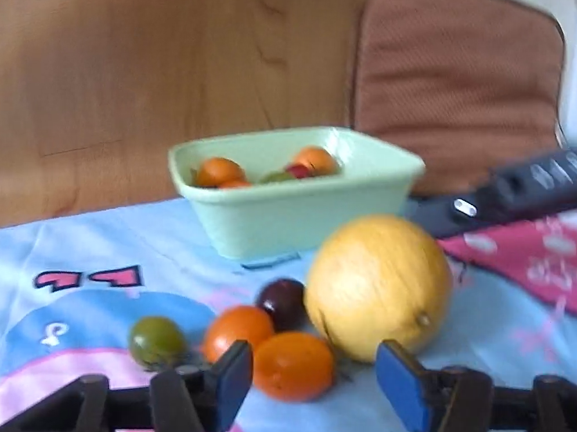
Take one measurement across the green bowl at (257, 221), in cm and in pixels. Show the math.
Real size ≈ 15.5 cm
Edges: (191, 203), (422, 174)
Size in pixels = √((422 − 191)² + (203 − 174)²) = 233 px
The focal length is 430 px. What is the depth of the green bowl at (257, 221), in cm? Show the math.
Distance = focal length × real size / size in pixels = 430 × 15.5 / 233 = 28.6 cm
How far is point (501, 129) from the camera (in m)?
0.552
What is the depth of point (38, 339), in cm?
20.0
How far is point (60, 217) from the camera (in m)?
0.351
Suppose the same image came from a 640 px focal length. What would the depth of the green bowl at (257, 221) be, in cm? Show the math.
Distance = focal length × real size / size in pixels = 640 × 15.5 / 233 = 42.6 cm
